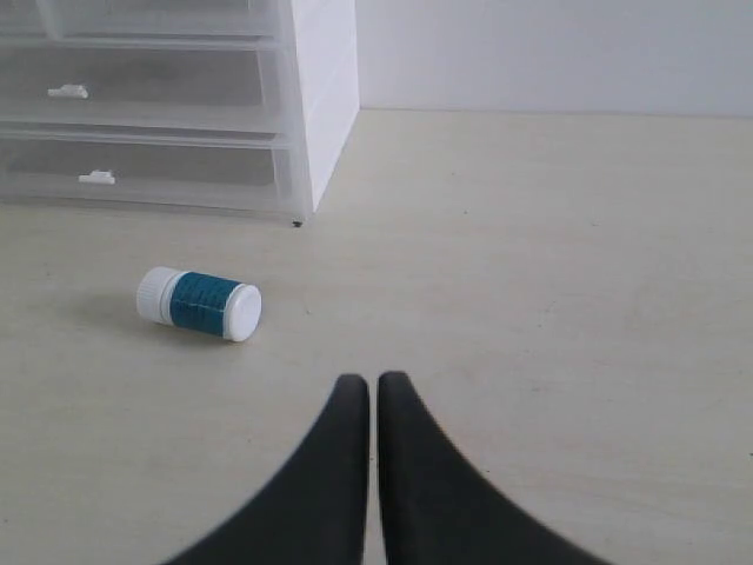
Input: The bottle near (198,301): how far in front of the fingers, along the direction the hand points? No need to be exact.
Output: Around 9 inches forward.
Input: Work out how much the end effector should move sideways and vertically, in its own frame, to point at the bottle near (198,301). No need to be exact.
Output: Go 4 inches left and 3 inches down.
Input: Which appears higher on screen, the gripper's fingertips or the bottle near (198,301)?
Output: The bottle near (198,301) is higher in the picture.
